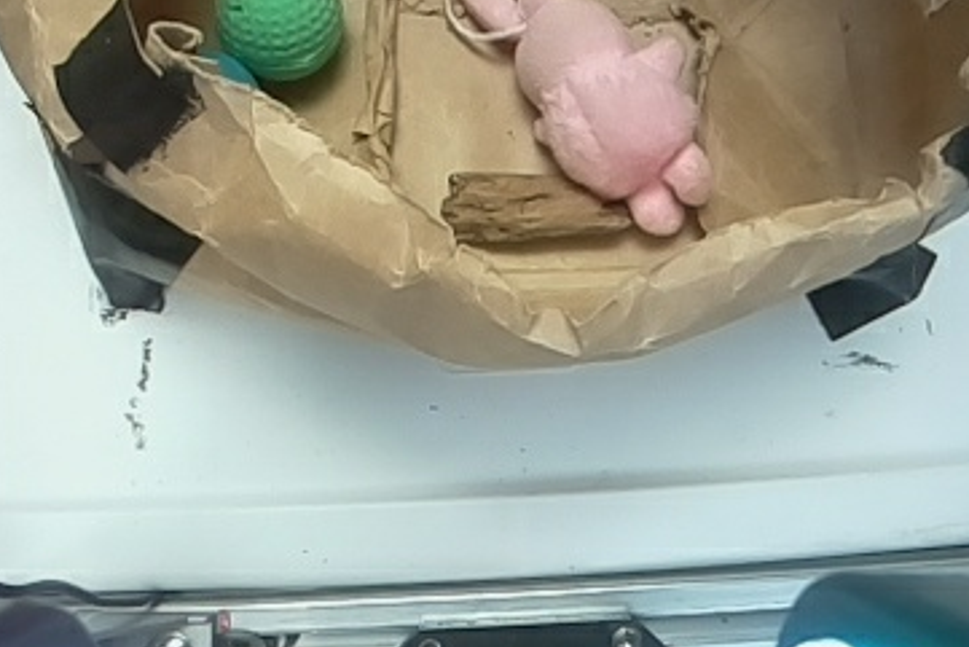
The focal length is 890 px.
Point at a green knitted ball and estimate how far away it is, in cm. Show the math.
Pixel: (280, 9)
Endpoints: (218, 12), (339, 12)
Apparent size = 339 - 218 = 121 px
Actual size: about 3.6 cm
Distance from the camera = focal length * actual size / apparent size = 890 * 3.6 / 121 = 26.5 cm
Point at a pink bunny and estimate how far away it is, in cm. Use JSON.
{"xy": [621, 116], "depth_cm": 25.9}
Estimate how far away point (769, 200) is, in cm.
28.4
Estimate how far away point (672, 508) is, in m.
0.283
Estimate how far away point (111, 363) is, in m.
0.292
